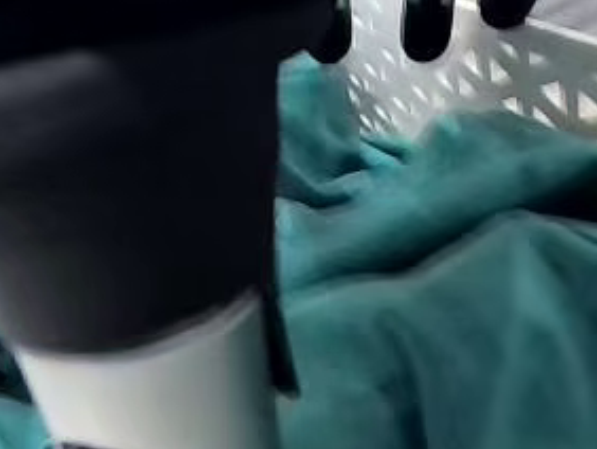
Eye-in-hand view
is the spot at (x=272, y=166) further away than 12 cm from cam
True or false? false
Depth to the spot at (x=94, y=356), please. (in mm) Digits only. 63
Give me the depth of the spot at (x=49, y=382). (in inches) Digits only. 2.6
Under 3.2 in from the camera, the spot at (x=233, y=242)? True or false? true
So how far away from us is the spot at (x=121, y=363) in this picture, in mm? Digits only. 63
